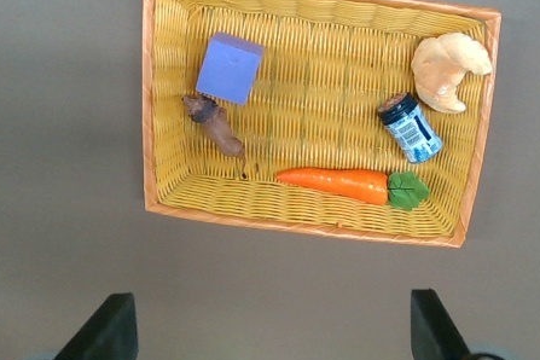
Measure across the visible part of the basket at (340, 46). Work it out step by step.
Real span ≈ 39.6 cm
Edges: (142, 91), (487, 131)
Apparent span = √((487 - 142)² + (131 - 91)²) = 347 px
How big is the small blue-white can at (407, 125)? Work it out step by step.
Real span ≈ 8.5 cm
Edges: (390, 98), (429, 158)
Apparent span = √((429 - 390)² + (158 - 98)²) = 72 px
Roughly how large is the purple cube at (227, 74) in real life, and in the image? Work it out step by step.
Real span ≈ 7.5 cm
Edges: (220, 98), (239, 37)
Apparent span = √((239 - 220)² + (98 - 37)²) = 64 px
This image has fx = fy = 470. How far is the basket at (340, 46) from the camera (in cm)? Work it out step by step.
Depth = focal length × real span / apparent span = 470 × 39.6 / 347 = 53.6 cm
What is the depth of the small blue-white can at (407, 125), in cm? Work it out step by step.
Depth = focal length × real span / apparent span = 470 × 8.5 / 72 = 55.5 cm
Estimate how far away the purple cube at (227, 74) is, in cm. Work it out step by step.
Depth = focal length × real span / apparent span = 470 × 7.5 / 64 = 55.1 cm
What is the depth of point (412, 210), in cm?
59.6
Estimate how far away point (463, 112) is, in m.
0.555
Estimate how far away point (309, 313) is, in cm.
65.3
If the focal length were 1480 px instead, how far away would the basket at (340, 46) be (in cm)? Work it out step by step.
Depth = focal length × real span / apparent span = 1480 × 39.6 / 347 = 168.9 cm
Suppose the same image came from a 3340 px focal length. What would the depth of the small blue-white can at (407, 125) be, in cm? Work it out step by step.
Depth = focal length × real span / apparent span = 3340 × 8.5 / 72 = 394.3 cm
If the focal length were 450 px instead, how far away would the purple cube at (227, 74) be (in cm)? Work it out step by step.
Depth = focal length × real span / apparent span = 450 × 7.5 / 64 = 52.7 cm
